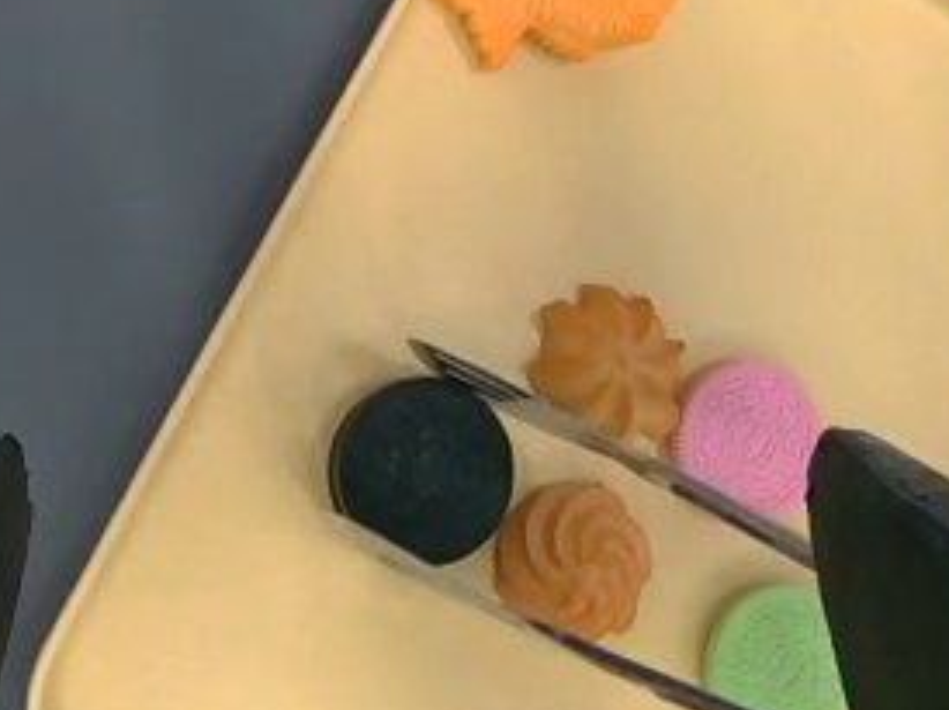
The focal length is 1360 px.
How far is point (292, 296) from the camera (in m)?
0.33
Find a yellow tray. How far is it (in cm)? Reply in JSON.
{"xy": [853, 171], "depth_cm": 38.2}
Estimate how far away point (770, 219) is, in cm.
37.3
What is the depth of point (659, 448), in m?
0.36
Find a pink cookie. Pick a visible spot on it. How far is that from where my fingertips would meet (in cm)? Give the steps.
Where the fingertips would meet: at (414, 467), depth ≈ 14.9 cm
Pink cookie: at (746, 438), depth ≈ 35.9 cm
Forward = object depth − fingertip depth = 35.9 − 14.9 = 21.0 cm
Right of the fingertips ≈ 9.0 cm
Down from the fingertips ≈ 1.9 cm
Total distance = √(forward² + right² + down²) = √(21.0² + 9.0² + 1.9²) = 22.9 cm
